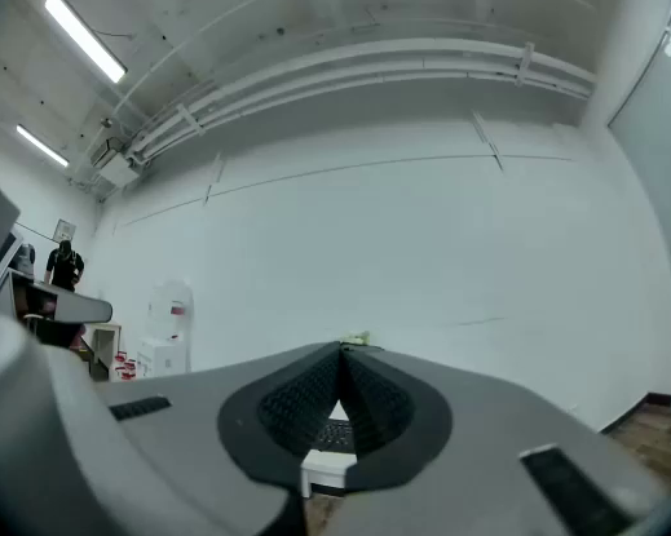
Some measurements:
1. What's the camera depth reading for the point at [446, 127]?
1.25 metres.
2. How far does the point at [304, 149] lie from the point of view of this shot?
1.51 metres.
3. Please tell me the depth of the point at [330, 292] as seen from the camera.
1.15 metres.
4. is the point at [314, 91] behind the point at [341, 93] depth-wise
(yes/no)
No.
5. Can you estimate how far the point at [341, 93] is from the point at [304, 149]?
0.94 metres.
